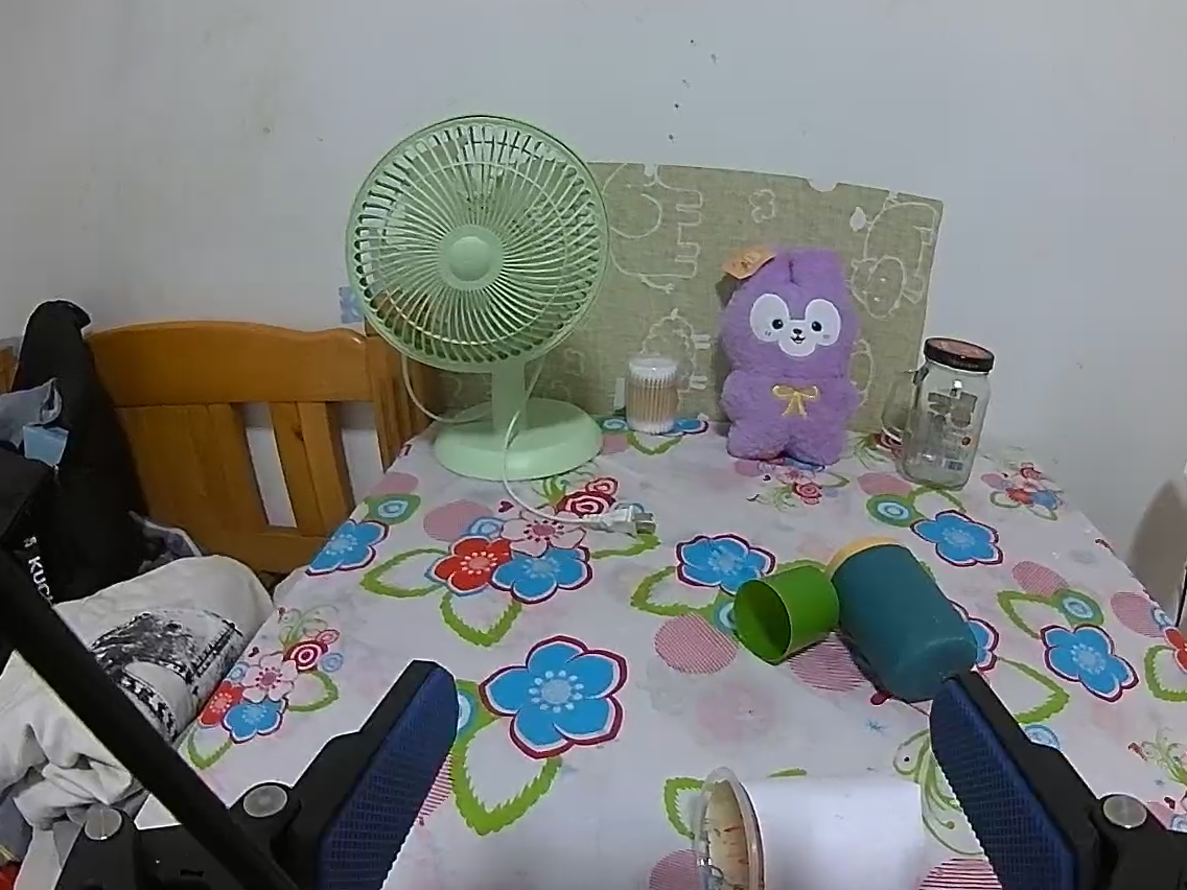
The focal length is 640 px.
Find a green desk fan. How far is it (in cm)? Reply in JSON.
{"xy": [484, 287], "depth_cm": 46.7}
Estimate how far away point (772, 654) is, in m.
0.397
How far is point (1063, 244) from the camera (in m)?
0.645
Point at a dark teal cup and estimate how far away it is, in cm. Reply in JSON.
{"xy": [902, 619], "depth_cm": 36.4}
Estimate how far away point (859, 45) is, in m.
0.549
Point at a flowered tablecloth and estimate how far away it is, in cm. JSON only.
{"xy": [577, 820], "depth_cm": 28.4}
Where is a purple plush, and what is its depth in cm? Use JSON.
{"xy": [787, 370], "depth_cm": 62.2}
